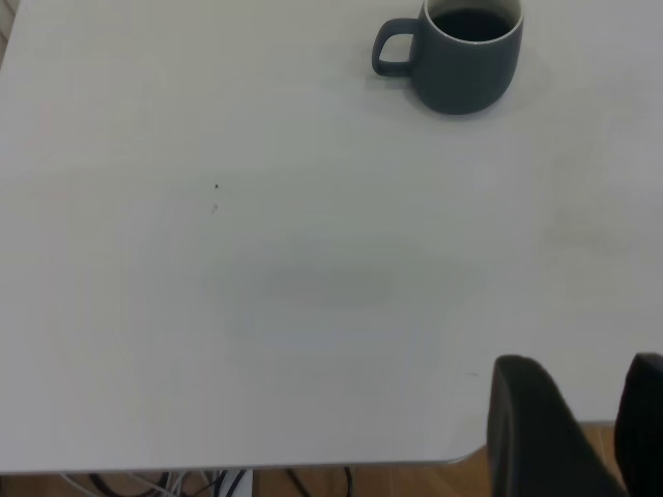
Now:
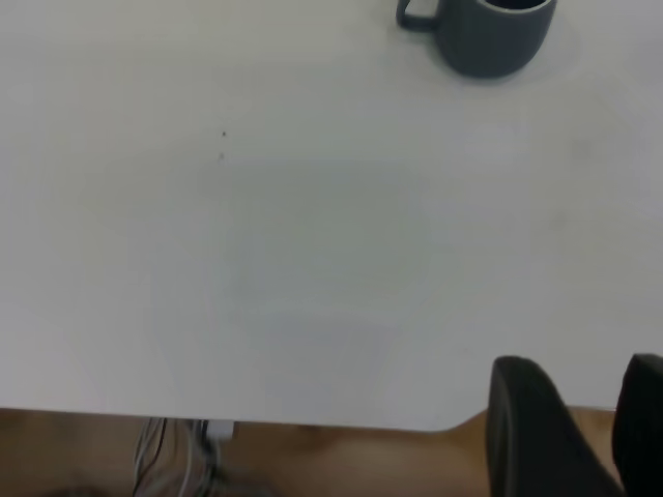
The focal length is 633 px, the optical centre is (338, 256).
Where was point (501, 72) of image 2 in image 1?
[477, 106]
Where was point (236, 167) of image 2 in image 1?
[229, 215]
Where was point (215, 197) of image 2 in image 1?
[210, 245]
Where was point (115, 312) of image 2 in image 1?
[115, 365]
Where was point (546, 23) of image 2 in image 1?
[515, 53]
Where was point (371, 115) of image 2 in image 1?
[356, 156]
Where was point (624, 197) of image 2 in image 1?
[612, 211]
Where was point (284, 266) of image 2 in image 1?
[282, 306]
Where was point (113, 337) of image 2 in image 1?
[113, 390]
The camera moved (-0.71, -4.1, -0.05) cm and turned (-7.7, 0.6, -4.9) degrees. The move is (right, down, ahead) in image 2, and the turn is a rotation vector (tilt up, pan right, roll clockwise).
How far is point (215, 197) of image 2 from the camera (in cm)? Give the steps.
Same point in image 1: (210, 245)
Lens distortion: small
Without the rotation = (210, 245) rotated by (7.7, -0.6, 4.9) degrees = (207, 148)
Parallax in y = 148 − 197 = -49 px
Pixels from centre = 148 − 256 = -108 px
Depth = (focal length × move down − pixels from centre × move ahead) / parallax = (633 × (-4.1) − (-108) × (-0.05)) / (-49) = (-2595.3 − 5.4) / (-49) = -2600.7 / (-49) = 53.1 cm
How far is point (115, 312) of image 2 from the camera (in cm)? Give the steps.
Same point in image 1: (115, 365)
Lens distortion: small
Without the rotation = (115, 365) rotated by (7.7, -0.6, 4.9) degrees = (105, 260)
Parallax in y = 260 − 312 = -52 px
Pixels from centre = 260 − 256 = 4 px
Depth = (focal length × move down − pixels from centre × move ahead) / parallax = (633 × (-4.1) − 4 × (-0.05)) / (-52) = (-2595.3 − (-0.2)) / (-52) = -2595.1 / (-52) = 49.9 cm
